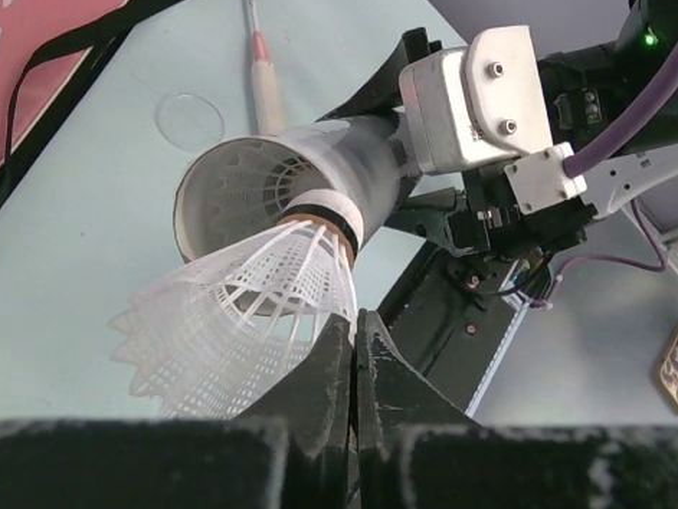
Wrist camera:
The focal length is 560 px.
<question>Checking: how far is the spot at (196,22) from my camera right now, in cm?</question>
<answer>58.8 centimetres</answer>
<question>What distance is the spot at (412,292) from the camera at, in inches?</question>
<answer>23.6 inches</answer>
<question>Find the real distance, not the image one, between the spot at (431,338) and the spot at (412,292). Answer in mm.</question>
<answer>52 millimetres</answer>
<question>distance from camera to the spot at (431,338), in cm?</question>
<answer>59.0 centimetres</answer>
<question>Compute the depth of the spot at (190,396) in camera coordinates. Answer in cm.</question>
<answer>16.0 centimetres</answer>
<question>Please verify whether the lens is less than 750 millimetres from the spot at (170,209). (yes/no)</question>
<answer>yes</answer>
